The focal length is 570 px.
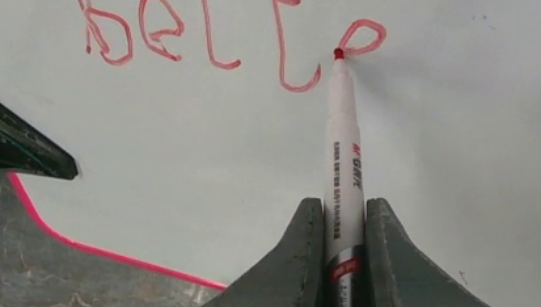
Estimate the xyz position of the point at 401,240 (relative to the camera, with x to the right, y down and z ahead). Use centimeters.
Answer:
(2.6, 1.7, 10.9)

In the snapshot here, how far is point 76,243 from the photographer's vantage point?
343mm

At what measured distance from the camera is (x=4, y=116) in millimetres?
271

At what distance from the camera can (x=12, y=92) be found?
0.26 meters

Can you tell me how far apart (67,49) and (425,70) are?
5.44 inches

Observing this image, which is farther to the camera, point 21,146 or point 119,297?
point 119,297

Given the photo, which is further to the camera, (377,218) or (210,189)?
(210,189)

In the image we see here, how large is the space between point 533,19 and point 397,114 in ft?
0.19

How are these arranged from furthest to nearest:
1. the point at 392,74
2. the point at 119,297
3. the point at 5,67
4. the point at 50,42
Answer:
the point at 119,297 > the point at 5,67 > the point at 50,42 > the point at 392,74

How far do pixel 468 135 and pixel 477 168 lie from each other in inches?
0.60

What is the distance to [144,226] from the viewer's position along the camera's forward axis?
0.30m

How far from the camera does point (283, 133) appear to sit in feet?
0.71

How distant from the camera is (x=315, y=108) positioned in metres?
0.20

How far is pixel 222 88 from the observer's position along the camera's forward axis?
21.3 cm

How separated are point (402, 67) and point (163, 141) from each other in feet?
0.38

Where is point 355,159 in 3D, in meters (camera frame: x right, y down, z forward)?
(0.022, 0.001, 0.142)

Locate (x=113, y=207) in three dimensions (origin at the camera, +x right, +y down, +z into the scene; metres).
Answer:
(-0.078, 0.027, 0.302)

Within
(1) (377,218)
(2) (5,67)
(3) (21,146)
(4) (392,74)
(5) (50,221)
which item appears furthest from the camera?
(5) (50,221)

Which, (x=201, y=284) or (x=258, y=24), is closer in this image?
(x=258, y=24)

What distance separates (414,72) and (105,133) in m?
0.14

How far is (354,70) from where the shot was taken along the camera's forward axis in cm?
18.4

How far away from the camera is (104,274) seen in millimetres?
363

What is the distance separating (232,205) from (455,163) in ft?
0.35
